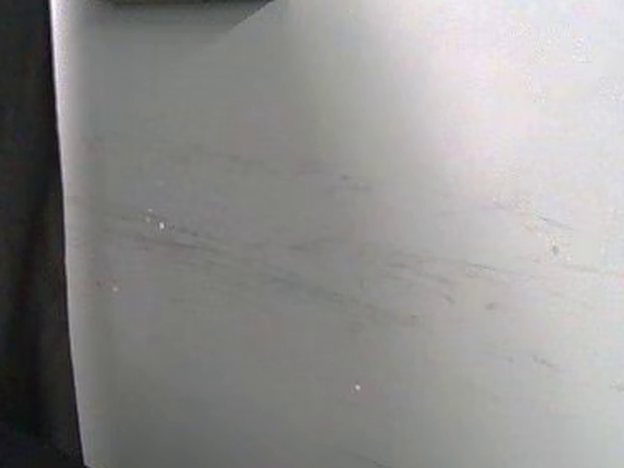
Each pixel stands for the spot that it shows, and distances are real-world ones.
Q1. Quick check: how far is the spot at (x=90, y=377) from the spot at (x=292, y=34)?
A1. roughly 0.631 metres

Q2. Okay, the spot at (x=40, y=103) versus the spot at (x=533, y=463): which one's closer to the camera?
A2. the spot at (x=533, y=463)

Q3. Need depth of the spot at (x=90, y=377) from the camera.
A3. roughly 1.031 metres

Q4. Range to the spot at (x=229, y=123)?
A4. roughly 0.833 metres

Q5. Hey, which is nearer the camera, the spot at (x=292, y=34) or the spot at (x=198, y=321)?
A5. the spot at (x=292, y=34)

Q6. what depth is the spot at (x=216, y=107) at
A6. roughly 0.840 metres

